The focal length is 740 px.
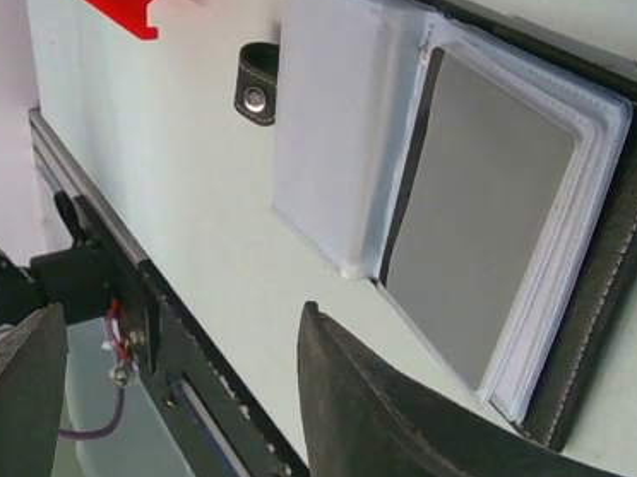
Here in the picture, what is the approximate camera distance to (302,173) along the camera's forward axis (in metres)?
0.276

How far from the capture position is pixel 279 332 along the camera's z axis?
1.181 ft

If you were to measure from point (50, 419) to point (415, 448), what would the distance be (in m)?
0.071

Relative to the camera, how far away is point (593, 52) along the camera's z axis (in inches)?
7.10

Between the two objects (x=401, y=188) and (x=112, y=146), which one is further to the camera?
(x=112, y=146)

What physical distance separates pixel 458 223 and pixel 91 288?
419mm

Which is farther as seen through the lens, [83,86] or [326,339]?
[83,86]

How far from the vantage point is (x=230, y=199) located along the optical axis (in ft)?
1.224

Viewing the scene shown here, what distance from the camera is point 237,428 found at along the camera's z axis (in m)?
0.438

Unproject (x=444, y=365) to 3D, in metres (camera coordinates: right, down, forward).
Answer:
(0.037, 0.039, 0.235)

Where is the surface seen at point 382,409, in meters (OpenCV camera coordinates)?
(0.008, 0.021, 0.095)

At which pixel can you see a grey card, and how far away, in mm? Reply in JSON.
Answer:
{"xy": [483, 204], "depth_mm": 205}

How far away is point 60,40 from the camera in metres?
0.611

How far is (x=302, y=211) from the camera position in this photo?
0.283 meters

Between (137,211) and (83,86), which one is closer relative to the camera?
(137,211)

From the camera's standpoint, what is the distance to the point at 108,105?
1.720 ft

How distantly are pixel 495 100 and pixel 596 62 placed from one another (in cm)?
2.4

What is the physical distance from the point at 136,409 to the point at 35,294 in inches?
6.29
